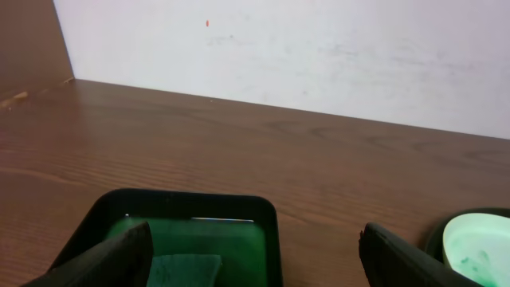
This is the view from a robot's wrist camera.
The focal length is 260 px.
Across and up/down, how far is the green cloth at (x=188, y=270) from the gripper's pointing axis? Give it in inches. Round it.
The sideways and vertical offset from the gripper's axis to the green cloth at (x=188, y=270) is 2 in left and 5 in down.
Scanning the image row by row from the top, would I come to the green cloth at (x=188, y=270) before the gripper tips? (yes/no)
No.
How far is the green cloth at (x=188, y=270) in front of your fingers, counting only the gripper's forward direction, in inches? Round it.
About 3 in.
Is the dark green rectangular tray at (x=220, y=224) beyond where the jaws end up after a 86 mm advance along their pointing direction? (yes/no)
yes
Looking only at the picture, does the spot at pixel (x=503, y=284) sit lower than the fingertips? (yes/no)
Yes.
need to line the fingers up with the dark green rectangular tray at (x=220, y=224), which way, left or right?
It's left for the dark green rectangular tray at (x=220, y=224).
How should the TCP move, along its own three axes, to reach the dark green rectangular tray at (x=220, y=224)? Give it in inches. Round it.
In the end effector's own frame, reaching the dark green rectangular tray at (x=220, y=224) takes a move of 2 in left, 6 in down and 6 in forward.
